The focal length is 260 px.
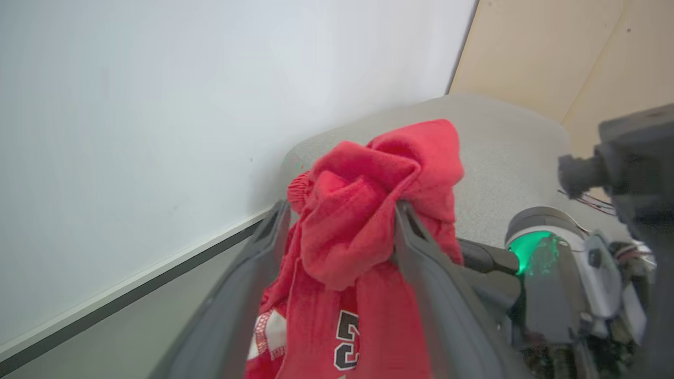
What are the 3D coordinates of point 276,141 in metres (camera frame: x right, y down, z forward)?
(-0.165, -0.116, 0.726)

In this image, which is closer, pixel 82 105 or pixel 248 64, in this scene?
pixel 82 105

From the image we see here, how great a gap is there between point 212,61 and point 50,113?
264 mm

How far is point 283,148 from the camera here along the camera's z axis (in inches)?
30.03

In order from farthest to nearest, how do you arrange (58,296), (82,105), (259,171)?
(259,171) > (58,296) > (82,105)

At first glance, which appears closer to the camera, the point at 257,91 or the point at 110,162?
the point at 110,162

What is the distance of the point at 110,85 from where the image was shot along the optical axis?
1.286 feet

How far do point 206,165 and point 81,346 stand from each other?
436 millimetres

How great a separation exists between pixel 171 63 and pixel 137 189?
0.250 metres

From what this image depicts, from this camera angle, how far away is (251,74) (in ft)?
1.888

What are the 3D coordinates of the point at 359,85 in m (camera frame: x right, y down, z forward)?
(0.085, -0.336, 0.891)

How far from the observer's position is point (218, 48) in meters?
0.492

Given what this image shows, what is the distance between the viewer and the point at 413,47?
1.038 meters

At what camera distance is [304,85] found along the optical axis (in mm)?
710

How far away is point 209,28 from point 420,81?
101.7 cm

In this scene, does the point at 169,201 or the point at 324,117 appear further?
the point at 324,117

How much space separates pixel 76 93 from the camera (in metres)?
0.363

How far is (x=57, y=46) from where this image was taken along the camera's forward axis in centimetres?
32.4

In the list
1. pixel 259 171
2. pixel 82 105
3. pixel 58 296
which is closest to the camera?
pixel 82 105

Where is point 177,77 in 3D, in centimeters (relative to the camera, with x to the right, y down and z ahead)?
(-28.6, -19.1, 46.1)

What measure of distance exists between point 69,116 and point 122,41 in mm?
138

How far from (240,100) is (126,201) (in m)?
0.309

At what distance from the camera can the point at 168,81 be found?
0.454 m
